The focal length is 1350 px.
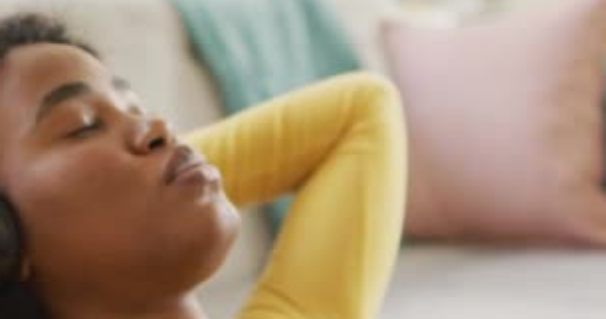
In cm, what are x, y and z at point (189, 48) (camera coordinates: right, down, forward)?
(-18, -18, 215)

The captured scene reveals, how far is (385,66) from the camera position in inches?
95.3

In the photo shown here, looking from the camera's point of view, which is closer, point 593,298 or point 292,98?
point 292,98

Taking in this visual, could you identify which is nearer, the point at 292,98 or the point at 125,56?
the point at 292,98

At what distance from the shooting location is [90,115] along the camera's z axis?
1.00m

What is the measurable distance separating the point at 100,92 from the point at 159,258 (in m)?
0.15

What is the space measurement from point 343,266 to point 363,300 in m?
0.04

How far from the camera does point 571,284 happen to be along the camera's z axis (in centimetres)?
193

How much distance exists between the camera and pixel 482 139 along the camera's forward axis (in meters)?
2.25

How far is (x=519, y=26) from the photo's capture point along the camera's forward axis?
2322 mm

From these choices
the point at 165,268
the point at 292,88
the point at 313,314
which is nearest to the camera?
the point at 165,268

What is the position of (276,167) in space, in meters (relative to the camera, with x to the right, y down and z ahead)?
(-0.03, 0.01, 1.34)

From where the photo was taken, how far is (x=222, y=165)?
4.39ft

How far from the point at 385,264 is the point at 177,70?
35.1 inches

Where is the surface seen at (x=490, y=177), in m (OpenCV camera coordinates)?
(0.31, 0.03, 2.25)

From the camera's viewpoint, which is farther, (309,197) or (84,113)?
(309,197)

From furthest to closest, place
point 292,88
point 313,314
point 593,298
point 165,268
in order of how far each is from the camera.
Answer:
point 292,88, point 593,298, point 313,314, point 165,268

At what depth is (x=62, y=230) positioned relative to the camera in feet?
3.16

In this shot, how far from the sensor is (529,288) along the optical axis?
1.91 metres

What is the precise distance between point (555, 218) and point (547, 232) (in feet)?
0.10

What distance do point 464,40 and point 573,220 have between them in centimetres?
37

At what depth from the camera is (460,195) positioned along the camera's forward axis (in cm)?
227

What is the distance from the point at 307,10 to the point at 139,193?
1401mm
